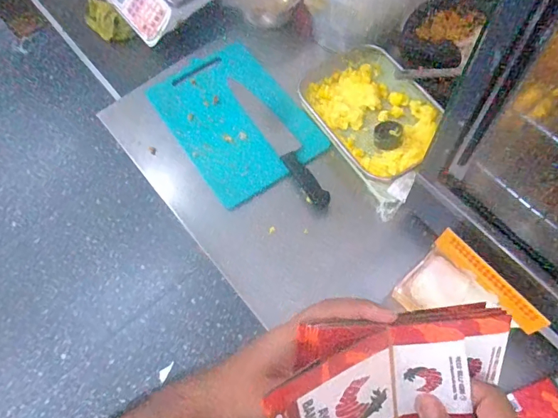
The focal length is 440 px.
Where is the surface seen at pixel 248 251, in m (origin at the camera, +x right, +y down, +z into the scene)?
(-0.055, 0.077, 0.800)

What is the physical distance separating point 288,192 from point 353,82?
28.1 cm

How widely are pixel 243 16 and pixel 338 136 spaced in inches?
13.54

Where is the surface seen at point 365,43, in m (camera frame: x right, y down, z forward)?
(0.180, -0.344, 0.909)

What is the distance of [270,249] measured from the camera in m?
0.802

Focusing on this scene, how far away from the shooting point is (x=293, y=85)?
90.9 centimetres

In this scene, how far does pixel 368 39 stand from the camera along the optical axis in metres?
0.905

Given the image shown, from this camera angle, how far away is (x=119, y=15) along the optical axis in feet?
3.312

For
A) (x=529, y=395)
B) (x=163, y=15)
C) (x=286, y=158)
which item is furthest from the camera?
(x=163, y=15)

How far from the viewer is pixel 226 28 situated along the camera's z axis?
95.0cm

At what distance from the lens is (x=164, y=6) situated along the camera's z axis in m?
0.969

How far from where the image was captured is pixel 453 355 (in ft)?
1.067

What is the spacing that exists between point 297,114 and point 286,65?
123mm

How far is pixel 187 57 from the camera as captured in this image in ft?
3.145

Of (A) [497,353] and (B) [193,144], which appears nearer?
(A) [497,353]

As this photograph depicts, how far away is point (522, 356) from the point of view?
66.1 cm

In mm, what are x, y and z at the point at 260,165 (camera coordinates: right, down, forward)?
(-35, -84, 850)

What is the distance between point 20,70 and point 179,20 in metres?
1.486

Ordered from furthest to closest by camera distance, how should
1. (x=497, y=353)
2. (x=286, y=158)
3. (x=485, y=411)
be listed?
(x=286, y=158)
(x=497, y=353)
(x=485, y=411)

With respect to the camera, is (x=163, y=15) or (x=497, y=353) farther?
(x=163, y=15)

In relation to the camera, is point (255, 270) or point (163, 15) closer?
point (255, 270)

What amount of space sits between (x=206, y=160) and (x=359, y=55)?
386mm

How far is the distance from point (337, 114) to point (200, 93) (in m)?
0.293
